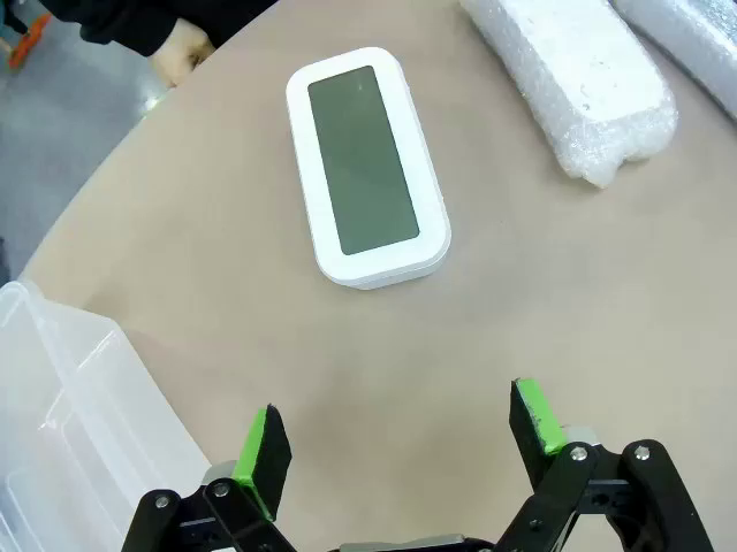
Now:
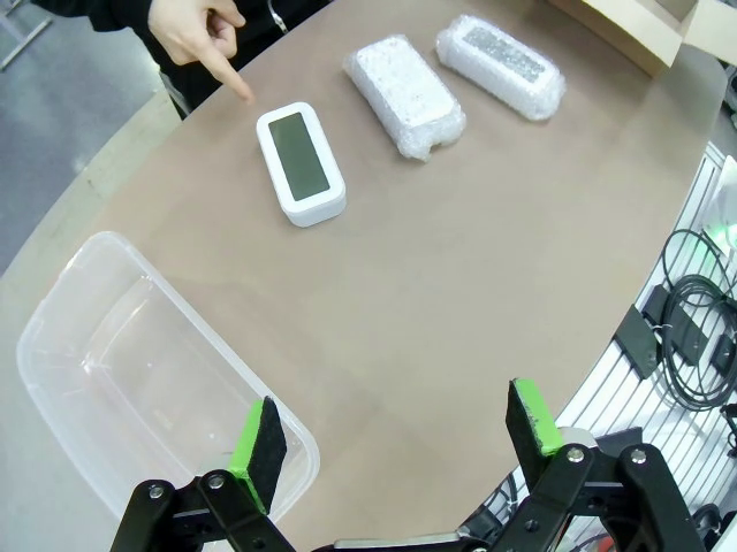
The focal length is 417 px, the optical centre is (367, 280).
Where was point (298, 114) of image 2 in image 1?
[368, 70]
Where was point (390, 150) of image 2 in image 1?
[541, 154]
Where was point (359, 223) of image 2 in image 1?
[470, 297]
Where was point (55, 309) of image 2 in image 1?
out of view
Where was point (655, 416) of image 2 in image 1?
out of view
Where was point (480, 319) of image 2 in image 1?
hidden
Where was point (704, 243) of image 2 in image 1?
out of view
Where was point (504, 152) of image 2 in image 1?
[720, 189]
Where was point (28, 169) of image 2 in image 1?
[85, 117]
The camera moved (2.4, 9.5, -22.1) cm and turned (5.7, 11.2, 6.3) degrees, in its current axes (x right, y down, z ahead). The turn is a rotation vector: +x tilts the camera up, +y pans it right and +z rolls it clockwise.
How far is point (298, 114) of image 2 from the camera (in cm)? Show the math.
Match in image 1: (368, 70)
Lens distortion: too large to triangulate
Estimated depth ≈ 44.9 cm
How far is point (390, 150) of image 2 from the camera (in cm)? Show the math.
Match in image 1: (541, 154)
Lens distortion: too large to triangulate
Estimated depth ≈ 48.6 cm
